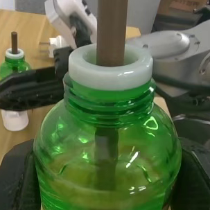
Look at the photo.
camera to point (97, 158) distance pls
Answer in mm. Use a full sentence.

The distance between the lens and point (97, 158) is 70 mm.

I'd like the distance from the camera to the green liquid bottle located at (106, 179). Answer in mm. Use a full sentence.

The distance between the lens and the green liquid bottle located at (106, 179) is 70 mm.

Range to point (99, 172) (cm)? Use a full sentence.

Point (99, 172) sits 7 cm from the camera.

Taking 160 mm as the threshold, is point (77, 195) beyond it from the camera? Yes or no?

no

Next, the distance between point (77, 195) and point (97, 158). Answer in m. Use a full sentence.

The direct distance between point (77, 195) and point (97, 158) works out to 0.01 m.

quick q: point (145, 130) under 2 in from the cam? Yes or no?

no

